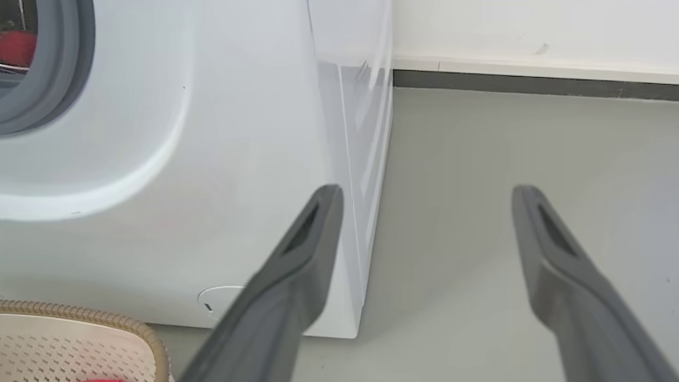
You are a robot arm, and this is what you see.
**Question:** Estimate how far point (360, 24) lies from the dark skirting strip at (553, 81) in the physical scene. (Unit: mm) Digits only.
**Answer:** 616

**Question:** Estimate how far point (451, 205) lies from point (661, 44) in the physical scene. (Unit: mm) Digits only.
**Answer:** 548

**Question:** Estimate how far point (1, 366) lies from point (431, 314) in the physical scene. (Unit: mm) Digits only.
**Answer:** 492

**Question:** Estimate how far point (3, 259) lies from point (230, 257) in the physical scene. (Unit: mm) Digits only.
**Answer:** 257

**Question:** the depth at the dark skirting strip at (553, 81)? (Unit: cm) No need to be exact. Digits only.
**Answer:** 85

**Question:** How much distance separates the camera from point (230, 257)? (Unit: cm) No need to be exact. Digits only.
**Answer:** 43

